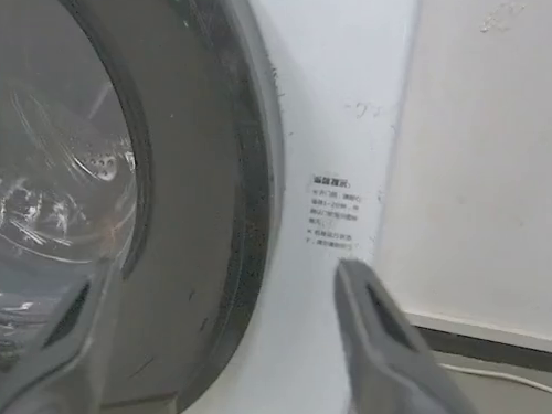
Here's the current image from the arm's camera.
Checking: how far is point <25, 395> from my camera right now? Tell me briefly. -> Maybe 7.3cm.
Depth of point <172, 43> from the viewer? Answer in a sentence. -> That's 28.6cm.
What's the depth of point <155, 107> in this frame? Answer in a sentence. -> It's about 30.7cm away.
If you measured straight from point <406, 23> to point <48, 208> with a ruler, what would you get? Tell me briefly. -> Estimated: 30.0cm.
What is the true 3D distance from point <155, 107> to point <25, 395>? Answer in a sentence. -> My estimate is 25.0cm.
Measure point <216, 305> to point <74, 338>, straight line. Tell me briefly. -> 24.7cm or so.
